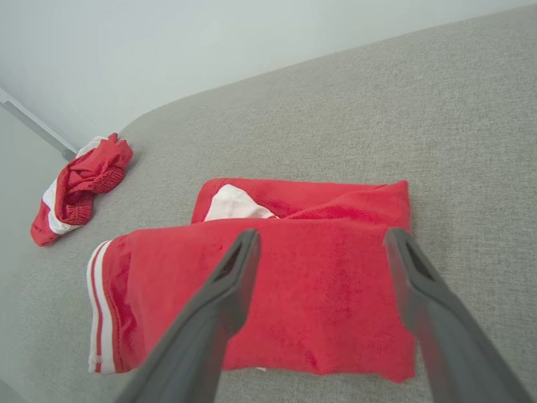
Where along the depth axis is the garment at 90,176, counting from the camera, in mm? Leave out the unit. 425
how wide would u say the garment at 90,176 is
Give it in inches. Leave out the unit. 2.2
